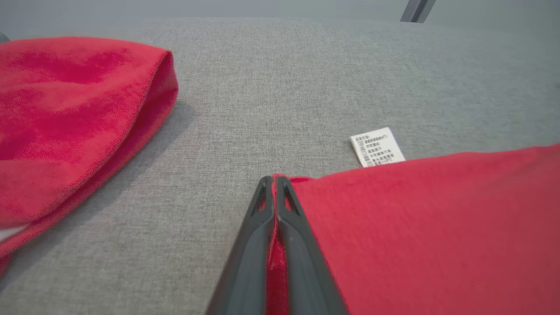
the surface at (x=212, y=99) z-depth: 14.3 centimetres
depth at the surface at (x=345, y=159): 12.0 centimetres
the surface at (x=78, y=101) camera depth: 9.0 centimetres
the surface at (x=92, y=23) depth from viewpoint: 45.6 centimetres
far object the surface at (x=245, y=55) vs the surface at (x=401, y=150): the surface at (x=245, y=55)
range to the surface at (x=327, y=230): 9.6 centimetres
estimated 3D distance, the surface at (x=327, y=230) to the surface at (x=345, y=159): 4.4 centimetres
